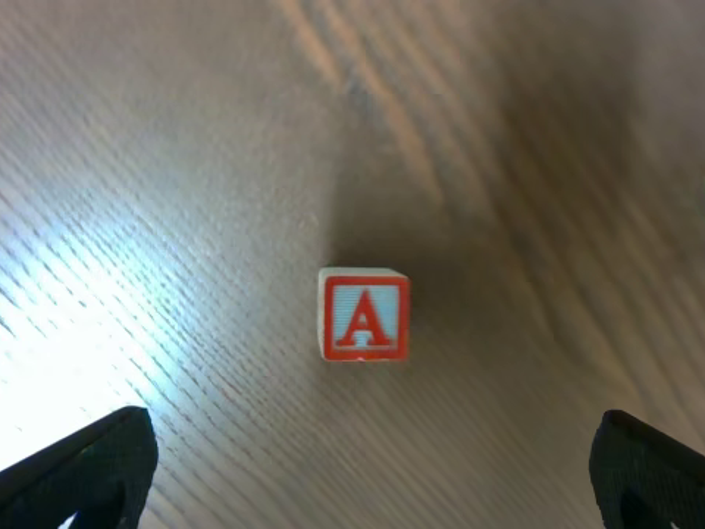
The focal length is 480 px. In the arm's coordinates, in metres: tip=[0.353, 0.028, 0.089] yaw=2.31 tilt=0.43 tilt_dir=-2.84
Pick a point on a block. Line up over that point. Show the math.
Block: pixel (363, 300)
Spot straight below the gripper: (327, 348)
Offset right in the picture ≈ 0.013 m
Offset up in the picture ≈ 0.017 m
Picture right, in the arm's axes = (cos(yaw), sin(yaw)) = (cos(2.31), sin(2.31)) = (-0.674, 0.739)
Picture up, in the arm's axes = (-sin(yaw), cos(yaw)) = (-0.739, -0.674)
Move = offset right × picture right + offset up × picture up = 0.013 × (-0.674, 0.739) + 0.017 × (-0.739, -0.674) = (-0.021, -0.002) m
Goal = tip + move = (0.353, 0.028) + (-0.021, -0.002) = (0.332, 0.026) m
Distance to move = √((-0.021)² + (-0.002)²) = 0.021 m
Lined up before moving (within 0.02 m)? 0.021 ≥ 0.02, so no
